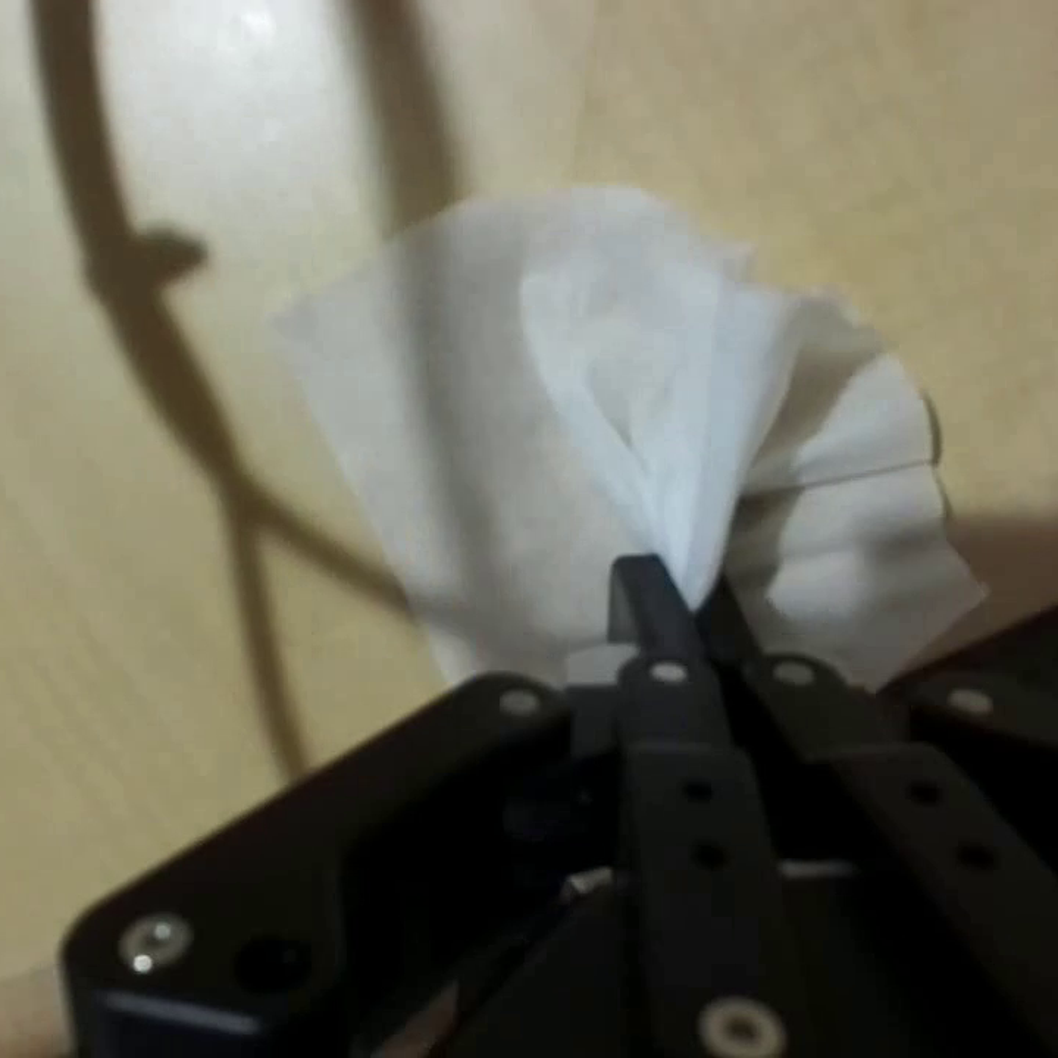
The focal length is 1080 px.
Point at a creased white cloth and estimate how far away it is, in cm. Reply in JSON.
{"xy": [589, 401], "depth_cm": 15.8}
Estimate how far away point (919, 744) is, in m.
0.12
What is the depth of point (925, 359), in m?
0.16
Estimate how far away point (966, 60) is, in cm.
15.0
